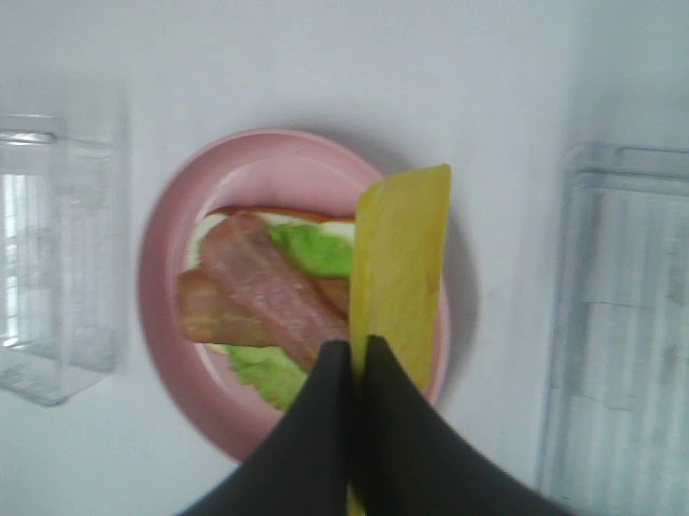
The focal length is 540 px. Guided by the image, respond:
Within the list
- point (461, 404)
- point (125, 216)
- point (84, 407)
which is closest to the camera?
point (461, 404)

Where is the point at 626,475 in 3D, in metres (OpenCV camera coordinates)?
(0.143, 0.121, 0.276)

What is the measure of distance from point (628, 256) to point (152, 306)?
28.0 cm

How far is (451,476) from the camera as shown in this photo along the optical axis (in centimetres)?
6.8

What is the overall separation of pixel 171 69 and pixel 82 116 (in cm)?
8.4

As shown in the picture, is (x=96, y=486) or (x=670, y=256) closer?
(x=670, y=256)

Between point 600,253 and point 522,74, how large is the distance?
99mm

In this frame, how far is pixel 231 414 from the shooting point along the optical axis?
0.350 m

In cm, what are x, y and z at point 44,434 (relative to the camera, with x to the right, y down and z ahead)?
(-24.4, 16.1, 44.4)

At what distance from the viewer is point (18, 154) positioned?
1.355ft

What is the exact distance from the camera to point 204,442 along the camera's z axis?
0.379 meters

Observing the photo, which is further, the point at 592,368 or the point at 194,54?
the point at 194,54

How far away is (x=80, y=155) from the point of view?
39.1 centimetres

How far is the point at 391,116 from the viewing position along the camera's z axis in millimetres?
306

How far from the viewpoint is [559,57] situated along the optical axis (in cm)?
27.3

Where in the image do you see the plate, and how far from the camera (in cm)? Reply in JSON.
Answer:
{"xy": [173, 247], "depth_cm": 35.5}

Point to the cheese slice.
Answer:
(398, 259)

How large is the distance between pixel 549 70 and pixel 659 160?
6.9 cm

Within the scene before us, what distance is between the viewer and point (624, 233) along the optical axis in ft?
0.881
